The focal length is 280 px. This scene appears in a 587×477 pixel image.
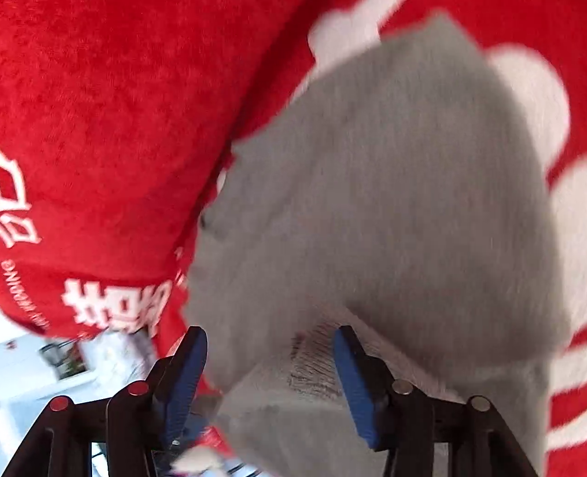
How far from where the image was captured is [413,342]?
0.434 ft

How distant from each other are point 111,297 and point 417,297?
640 mm

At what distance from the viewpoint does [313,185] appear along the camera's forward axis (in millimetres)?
180

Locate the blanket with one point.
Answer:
(91, 84)

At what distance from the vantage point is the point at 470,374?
106 mm

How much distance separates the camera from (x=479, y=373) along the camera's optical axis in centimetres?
10.2

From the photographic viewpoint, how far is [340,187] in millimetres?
163

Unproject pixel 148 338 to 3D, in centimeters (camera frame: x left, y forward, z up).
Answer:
(48.7, 82.3, -33.2)

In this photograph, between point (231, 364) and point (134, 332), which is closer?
point (231, 364)

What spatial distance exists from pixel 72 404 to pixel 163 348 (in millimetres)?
804

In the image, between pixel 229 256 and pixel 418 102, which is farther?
pixel 229 256

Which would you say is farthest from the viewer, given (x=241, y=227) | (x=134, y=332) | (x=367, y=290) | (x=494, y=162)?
(x=134, y=332)

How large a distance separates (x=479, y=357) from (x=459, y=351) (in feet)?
0.04

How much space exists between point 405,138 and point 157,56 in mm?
187

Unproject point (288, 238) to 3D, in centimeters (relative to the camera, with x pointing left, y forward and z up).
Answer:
(0.4, 20.8, 0.0)

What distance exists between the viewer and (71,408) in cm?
5.3

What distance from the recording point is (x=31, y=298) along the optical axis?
18.34 inches

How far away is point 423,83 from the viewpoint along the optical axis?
0.11m
